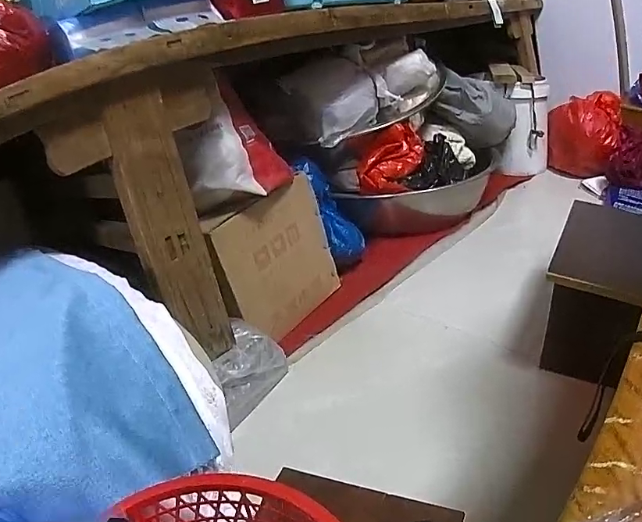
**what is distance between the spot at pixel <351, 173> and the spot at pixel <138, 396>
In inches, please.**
Approx. 39 inches

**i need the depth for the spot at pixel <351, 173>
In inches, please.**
Approx. 50 inches

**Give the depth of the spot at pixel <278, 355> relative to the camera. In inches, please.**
Approx. 36 inches

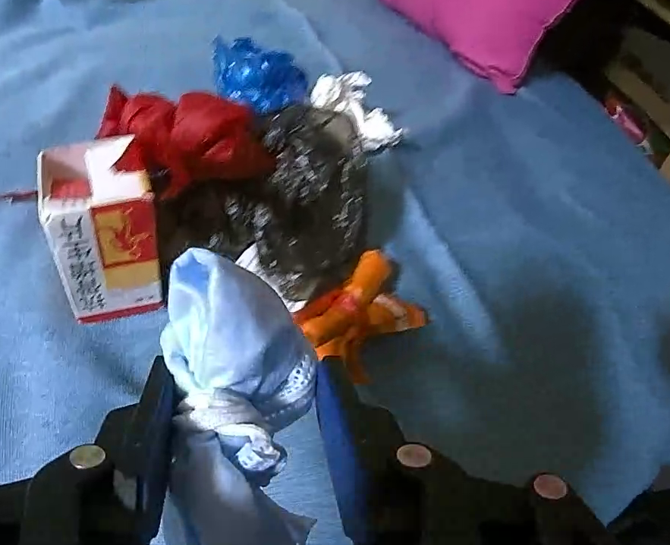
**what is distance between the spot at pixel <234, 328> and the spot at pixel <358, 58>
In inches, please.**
Approx. 16 inches

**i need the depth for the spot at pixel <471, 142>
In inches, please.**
Approx. 15 inches

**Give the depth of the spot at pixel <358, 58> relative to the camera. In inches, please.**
Approx. 17 inches

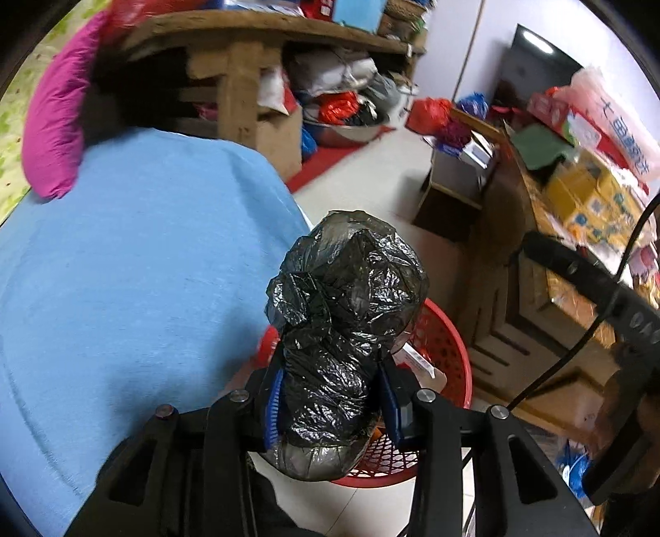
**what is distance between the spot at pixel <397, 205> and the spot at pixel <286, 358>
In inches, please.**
Approx. 39 inches

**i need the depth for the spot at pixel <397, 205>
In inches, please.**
Approx. 39 inches

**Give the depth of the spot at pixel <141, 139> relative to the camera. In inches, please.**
Approx. 14 inches

